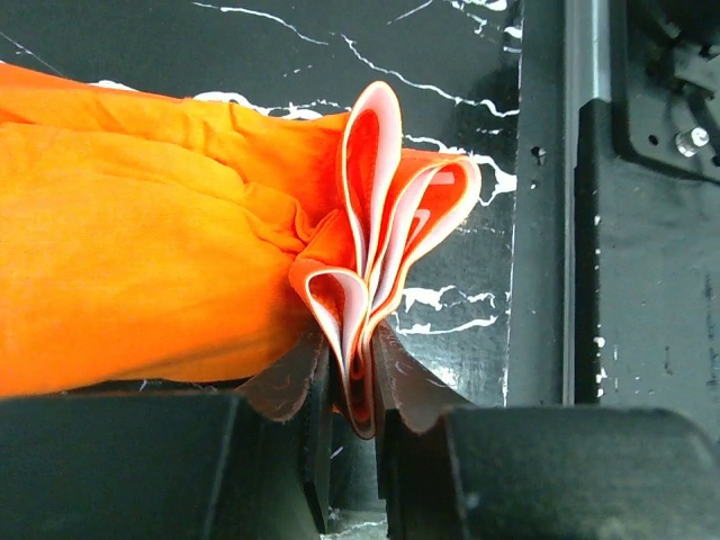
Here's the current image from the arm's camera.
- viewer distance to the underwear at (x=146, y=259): 0.113 m.
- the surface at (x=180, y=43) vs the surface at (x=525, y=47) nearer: The surface at (x=180, y=43).
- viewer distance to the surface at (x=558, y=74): 0.245 m.
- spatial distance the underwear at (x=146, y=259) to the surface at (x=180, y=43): 0.101 m.
